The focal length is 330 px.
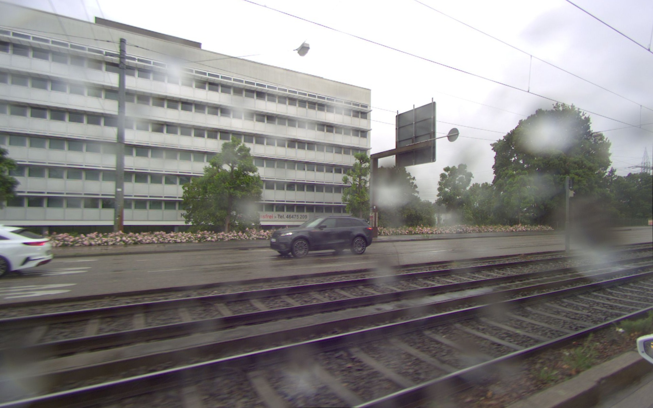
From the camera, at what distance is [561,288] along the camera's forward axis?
24.7 ft

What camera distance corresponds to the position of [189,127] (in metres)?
48.0

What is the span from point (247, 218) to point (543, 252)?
27829 mm

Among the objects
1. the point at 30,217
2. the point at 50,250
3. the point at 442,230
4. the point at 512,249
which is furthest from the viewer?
the point at 30,217

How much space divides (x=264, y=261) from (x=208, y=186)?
11126 millimetres

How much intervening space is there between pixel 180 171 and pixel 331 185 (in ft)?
80.4

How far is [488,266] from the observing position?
36.2ft

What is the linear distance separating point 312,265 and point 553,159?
136 feet

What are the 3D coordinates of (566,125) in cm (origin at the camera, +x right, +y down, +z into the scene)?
(3115, -1021, 4392)

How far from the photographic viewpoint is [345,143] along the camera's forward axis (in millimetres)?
59933

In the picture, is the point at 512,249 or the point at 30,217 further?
the point at 30,217

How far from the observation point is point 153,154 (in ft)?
150

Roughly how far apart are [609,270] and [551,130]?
39201mm

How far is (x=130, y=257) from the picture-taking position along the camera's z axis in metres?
12.7

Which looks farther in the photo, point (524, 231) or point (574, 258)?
point (524, 231)

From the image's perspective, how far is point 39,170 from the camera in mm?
40050

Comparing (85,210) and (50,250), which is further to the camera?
(85,210)

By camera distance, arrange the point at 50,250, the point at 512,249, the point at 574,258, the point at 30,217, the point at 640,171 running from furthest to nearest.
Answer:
1. the point at 640,171
2. the point at 30,217
3. the point at 512,249
4. the point at 574,258
5. the point at 50,250

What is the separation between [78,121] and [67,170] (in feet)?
19.6

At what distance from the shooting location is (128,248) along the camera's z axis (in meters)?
15.3

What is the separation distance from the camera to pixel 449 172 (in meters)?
34.4

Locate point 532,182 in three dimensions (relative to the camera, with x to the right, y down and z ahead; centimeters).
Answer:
(2650, -307, 4368)

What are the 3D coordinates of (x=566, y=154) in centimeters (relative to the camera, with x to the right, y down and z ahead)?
(3176, -669, 4480)
